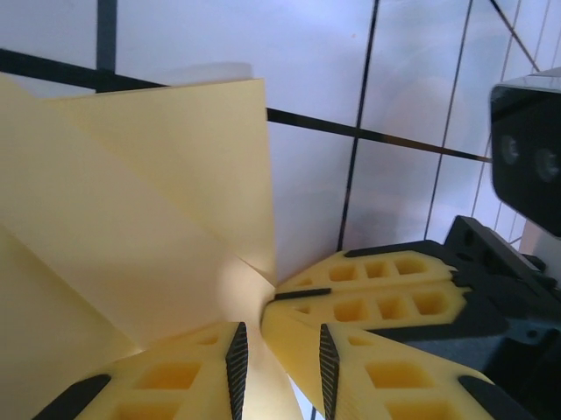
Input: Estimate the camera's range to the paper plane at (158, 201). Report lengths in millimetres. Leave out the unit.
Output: 86
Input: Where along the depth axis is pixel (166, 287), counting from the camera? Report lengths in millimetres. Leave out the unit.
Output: 92
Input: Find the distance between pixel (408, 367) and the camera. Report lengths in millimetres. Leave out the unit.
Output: 70
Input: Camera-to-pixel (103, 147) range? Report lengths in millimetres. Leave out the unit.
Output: 75
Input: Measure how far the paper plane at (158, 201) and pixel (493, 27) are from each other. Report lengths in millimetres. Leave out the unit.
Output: 264
